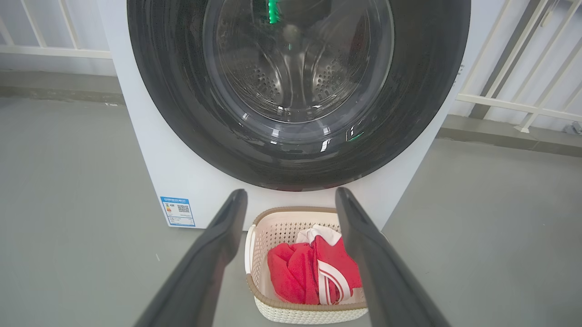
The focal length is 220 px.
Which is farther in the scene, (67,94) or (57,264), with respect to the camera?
(67,94)

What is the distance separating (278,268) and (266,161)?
0.221m

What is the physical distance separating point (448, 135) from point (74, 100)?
1943mm

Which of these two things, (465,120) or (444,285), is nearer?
(444,285)

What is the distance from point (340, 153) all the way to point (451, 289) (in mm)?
493

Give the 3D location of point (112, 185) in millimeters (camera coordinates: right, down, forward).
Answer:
(-540, 87, 666)

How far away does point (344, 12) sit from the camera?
0.340m

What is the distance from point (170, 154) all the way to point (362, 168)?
400 millimetres

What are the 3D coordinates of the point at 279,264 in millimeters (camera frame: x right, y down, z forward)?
(-20, 225, 462)

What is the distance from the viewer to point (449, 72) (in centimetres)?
32.4

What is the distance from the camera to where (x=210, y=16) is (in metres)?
0.317

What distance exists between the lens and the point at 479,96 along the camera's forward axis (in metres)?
1.216

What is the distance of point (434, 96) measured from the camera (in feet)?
1.141

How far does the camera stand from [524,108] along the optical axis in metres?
1.192

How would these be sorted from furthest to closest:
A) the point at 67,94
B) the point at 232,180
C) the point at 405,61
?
the point at 67,94 > the point at 232,180 > the point at 405,61

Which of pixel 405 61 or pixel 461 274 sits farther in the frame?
pixel 461 274

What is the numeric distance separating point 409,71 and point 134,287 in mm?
678

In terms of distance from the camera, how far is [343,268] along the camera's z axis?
0.424 meters

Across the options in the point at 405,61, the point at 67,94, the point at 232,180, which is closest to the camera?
the point at 405,61

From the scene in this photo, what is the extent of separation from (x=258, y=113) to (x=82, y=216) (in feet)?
1.838

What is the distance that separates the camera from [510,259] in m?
0.671

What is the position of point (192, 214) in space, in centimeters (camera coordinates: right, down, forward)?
(-25.0, 14.8, 57.5)

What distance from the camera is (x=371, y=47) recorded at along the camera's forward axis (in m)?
0.358
